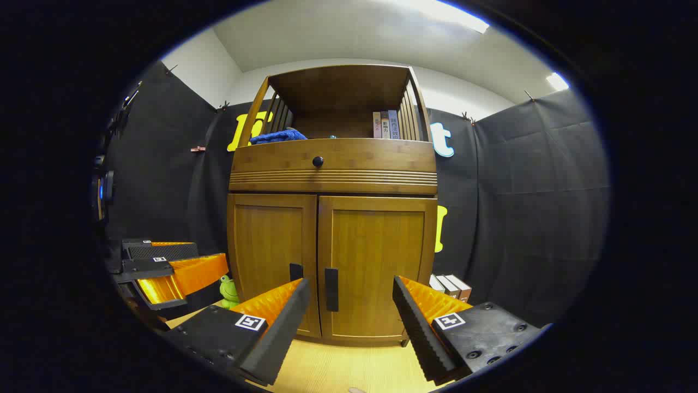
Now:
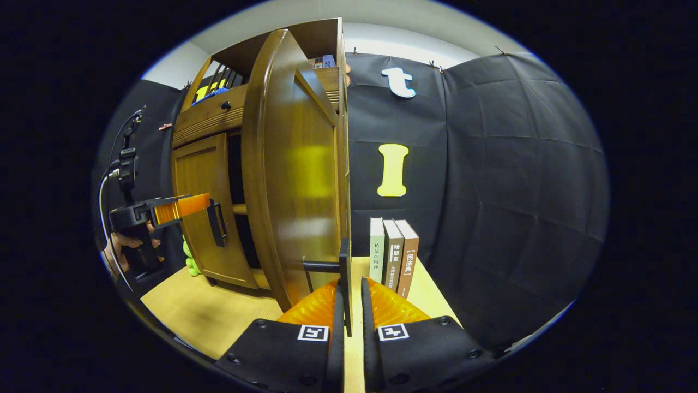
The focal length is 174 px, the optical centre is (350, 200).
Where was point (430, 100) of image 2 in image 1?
[464, 157]
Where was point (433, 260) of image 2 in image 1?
hidden
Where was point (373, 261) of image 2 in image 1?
hidden
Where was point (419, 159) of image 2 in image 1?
[455, 218]
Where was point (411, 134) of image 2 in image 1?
[449, 194]
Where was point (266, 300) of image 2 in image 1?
[320, 349]
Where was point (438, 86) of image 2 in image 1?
[471, 141]
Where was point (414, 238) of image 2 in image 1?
[468, 289]
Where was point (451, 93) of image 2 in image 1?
[482, 148]
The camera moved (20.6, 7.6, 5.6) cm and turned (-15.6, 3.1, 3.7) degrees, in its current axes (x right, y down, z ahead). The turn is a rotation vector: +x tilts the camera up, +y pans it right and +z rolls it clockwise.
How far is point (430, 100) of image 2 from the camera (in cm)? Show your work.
In image 1: (464, 157)
Lens distortion: too large to triangulate
Estimated depth ≈ 83.0 cm
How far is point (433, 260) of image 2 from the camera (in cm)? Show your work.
In image 1: hidden, so can't triangulate
Estimated depth ≈ 108.0 cm
